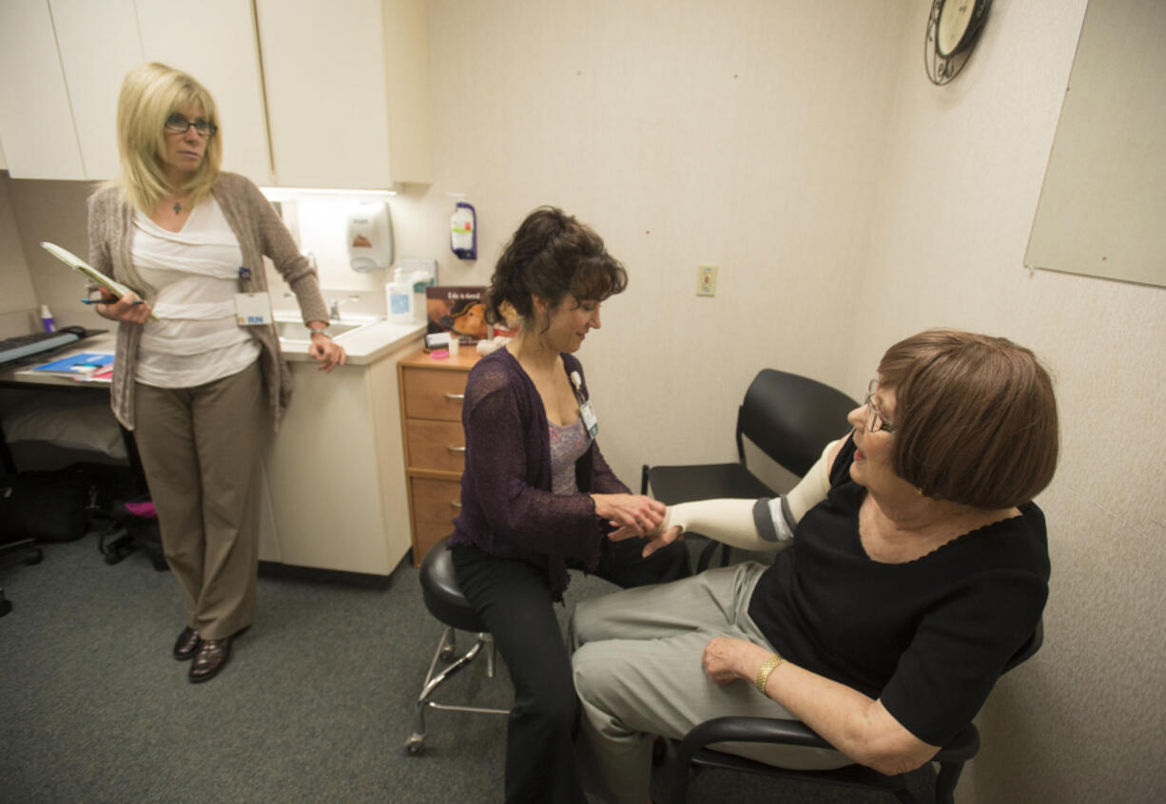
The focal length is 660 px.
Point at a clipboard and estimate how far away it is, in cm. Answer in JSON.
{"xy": [90, 272], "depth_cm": 158.4}
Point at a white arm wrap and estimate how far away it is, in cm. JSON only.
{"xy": [753, 514], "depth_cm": 146.8}
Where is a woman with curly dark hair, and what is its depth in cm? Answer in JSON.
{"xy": [543, 492], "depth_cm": 145.8}
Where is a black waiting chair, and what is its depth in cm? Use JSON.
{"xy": [806, 737], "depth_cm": 112.5}
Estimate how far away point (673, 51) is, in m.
2.26
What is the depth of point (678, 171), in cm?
237.5
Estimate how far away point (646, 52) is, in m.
2.28
